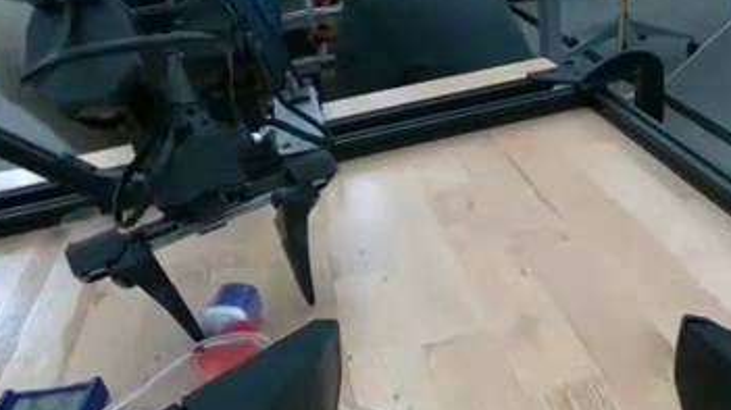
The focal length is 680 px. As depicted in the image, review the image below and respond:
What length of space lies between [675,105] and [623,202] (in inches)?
92.03

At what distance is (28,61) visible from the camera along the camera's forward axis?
395 millimetres

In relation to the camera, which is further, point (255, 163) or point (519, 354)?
point (255, 163)

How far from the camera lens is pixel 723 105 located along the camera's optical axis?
8.195 ft

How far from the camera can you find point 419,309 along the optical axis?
45.0 centimetres

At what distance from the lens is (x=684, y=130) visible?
2.38 m

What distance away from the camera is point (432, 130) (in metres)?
0.69

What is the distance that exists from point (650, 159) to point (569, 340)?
251 mm

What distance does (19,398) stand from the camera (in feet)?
1.41

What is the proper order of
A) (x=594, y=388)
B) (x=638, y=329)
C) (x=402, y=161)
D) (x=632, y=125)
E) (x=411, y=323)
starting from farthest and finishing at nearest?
(x=402, y=161)
(x=632, y=125)
(x=411, y=323)
(x=638, y=329)
(x=594, y=388)

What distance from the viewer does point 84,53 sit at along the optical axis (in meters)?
0.39

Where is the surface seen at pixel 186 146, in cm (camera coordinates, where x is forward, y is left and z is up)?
(43.9, 11.1, 3.6)

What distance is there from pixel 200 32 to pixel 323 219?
20.4cm

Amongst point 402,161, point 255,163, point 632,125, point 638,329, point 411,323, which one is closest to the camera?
point 638,329

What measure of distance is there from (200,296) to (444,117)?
1.027ft

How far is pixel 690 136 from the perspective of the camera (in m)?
2.32

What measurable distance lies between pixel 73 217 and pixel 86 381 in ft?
0.92

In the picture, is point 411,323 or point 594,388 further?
point 411,323

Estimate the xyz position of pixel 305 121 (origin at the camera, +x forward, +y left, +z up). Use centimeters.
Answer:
(71.3, 6.0, 8.6)

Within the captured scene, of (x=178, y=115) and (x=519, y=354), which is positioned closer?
(x=519, y=354)

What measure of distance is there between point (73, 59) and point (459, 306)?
272 millimetres

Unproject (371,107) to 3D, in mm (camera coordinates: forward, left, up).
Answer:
(770, -9, 110)

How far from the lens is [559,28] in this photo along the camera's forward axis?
2603 millimetres
